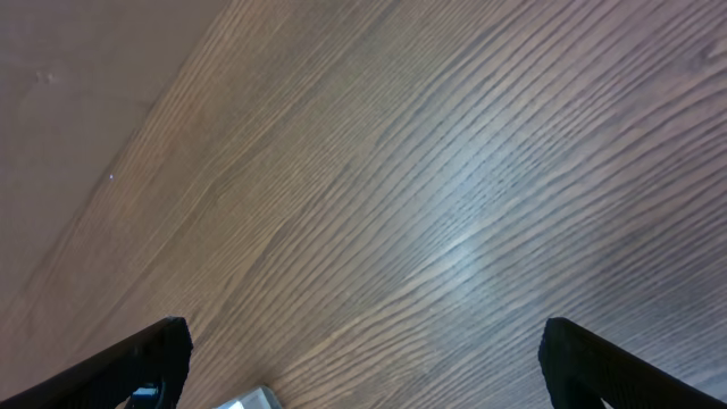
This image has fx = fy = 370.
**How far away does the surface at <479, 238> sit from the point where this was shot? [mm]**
~304 mm

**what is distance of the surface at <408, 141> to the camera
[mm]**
~331 mm

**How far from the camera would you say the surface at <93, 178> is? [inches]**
~20.6 in

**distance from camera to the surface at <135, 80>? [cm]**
~43.7 cm

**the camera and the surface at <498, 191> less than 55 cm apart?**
yes

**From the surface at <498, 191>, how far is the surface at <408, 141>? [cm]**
~8.9 cm

